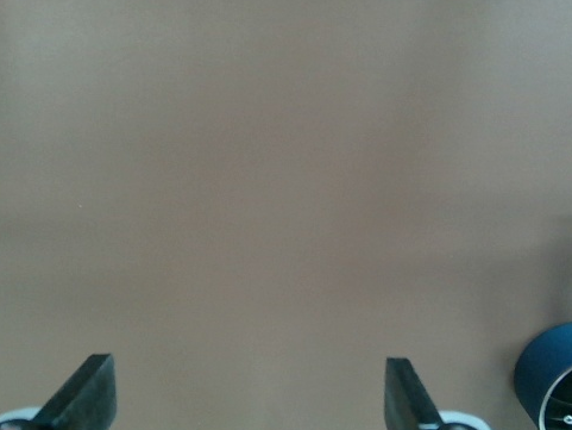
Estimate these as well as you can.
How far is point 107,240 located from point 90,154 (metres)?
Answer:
Around 0.113m, point to point.
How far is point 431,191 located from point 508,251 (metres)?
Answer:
Around 0.132m, point to point.
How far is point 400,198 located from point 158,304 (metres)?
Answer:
Around 0.348m, point to point.
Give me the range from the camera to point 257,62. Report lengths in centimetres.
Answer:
About 54.4cm.
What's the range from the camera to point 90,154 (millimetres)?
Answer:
Point 90,154 sits about 575mm away.
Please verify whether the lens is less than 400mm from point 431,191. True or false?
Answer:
false
